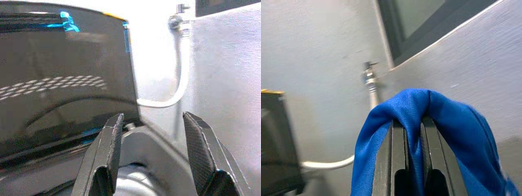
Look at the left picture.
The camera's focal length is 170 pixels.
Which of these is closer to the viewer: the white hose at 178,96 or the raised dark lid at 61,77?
the raised dark lid
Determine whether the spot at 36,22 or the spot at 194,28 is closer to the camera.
the spot at 36,22
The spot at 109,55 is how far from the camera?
approx. 34.1cm
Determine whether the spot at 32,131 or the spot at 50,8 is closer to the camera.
the spot at 50,8
